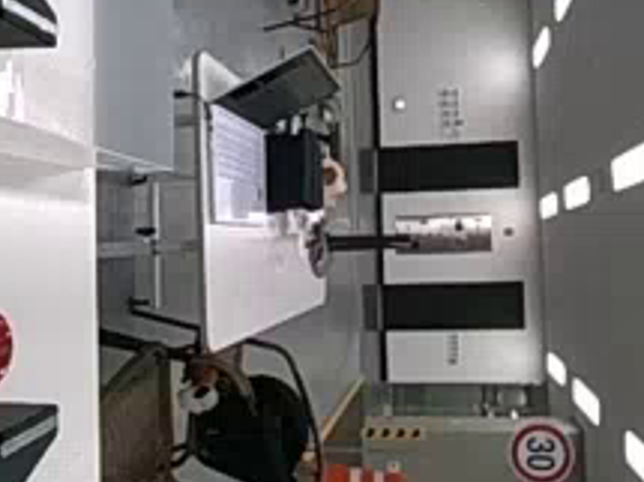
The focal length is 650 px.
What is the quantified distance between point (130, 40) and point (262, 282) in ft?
3.23

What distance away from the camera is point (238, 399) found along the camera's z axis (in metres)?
1.75

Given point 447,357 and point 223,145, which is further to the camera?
point 447,357

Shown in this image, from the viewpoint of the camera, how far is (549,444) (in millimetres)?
4976

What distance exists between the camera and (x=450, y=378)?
7.00 metres

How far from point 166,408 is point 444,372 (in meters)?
5.68

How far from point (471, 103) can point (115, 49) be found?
6485 millimetres

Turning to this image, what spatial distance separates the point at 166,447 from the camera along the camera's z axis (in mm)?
1674

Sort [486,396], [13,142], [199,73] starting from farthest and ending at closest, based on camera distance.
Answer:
[486,396], [199,73], [13,142]

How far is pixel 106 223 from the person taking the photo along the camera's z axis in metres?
2.24

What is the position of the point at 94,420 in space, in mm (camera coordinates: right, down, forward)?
(-223, 176, 649)

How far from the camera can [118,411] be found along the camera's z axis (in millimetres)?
1490

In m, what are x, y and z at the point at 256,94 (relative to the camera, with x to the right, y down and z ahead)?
(-0.136, -0.307, 1.354)

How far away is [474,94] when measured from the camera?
22.152ft

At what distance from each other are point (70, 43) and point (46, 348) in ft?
0.94

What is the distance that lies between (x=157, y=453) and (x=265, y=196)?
69.7 centimetres

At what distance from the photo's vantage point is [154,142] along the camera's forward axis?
63.9cm

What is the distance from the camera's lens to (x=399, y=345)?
7022 millimetres

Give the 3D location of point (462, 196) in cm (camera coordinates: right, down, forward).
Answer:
(149.1, -47.8, 682.7)

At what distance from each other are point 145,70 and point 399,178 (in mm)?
6330

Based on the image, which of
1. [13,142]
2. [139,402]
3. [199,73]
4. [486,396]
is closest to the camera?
[13,142]

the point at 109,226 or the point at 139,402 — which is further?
the point at 109,226

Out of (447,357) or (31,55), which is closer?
(31,55)
